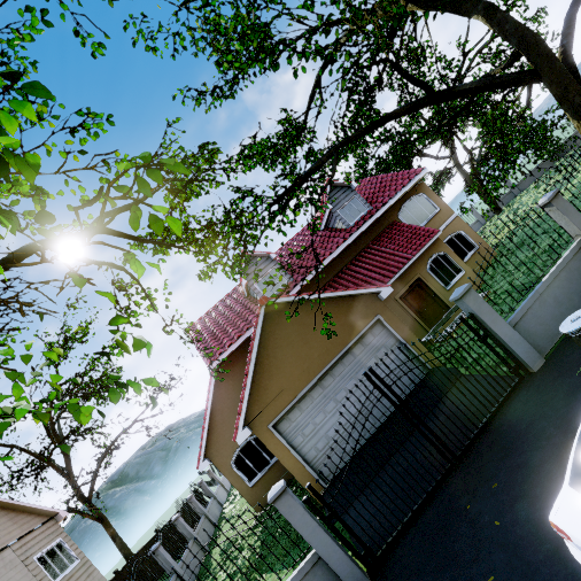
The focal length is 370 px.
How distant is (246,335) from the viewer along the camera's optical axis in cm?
1740

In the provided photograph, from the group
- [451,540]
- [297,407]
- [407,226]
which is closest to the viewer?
[451,540]

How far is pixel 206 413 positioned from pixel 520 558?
46.2ft

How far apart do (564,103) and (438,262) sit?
10.9 m

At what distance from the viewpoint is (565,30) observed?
23.8 ft

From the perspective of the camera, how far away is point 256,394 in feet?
38.2

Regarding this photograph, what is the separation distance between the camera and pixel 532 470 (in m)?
5.72

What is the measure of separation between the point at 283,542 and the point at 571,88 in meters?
13.6

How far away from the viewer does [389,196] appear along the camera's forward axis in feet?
65.0

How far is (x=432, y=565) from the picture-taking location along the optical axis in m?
5.82

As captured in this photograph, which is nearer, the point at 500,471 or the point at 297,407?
the point at 500,471

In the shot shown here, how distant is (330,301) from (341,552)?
7313 mm

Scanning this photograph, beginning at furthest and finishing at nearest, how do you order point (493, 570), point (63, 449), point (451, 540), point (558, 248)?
point (558, 248) → point (451, 540) → point (493, 570) → point (63, 449)

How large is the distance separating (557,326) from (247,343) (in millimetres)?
12916

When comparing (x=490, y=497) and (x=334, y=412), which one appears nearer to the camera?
(x=490, y=497)

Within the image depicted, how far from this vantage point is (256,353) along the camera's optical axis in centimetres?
1191

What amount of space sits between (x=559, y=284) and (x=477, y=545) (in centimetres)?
636

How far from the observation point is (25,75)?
29.9 feet

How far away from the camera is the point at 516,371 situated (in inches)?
314

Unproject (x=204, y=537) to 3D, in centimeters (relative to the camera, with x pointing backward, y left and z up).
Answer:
(-1954, 447, -1313)

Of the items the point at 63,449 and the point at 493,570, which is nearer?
the point at 63,449

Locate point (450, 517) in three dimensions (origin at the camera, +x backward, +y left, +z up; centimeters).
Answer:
(-638, -292, -413)

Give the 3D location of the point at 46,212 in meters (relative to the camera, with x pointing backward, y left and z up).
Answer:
(-2.31, 1.44, 0.46)
